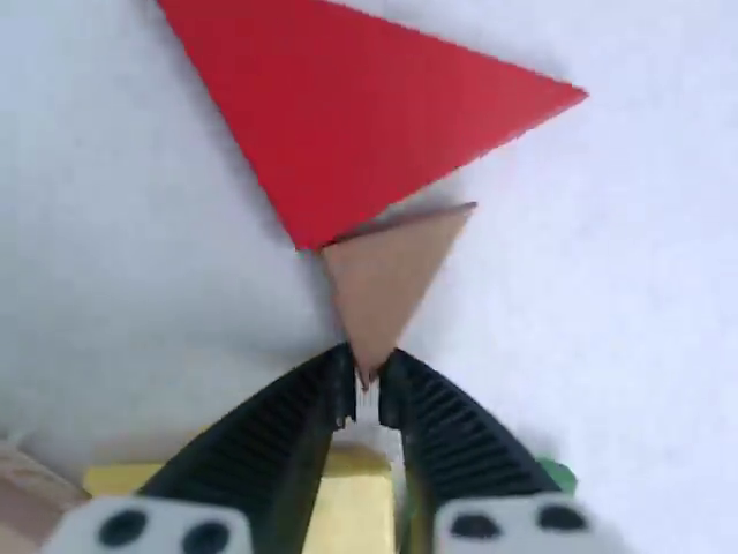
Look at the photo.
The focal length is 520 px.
1. Looking at this photo, what's the depth of the surface at (554, 306)?
12.2 cm
2. Looking at this photo, what's the depth of the surface at (676, 181)?
11.8 cm
3. Looking at this photo, what's the depth of the surface at (332, 499)?
11.9 cm
4. Looking at this photo, what's the depth of the surface at (355, 484)?
11.9 cm
5. Looking at this photo, what's the depth of the surface at (344, 418)?
11.7 cm
6. Looking at this photo, what's the depth of the surface at (549, 440)?
12.9 cm
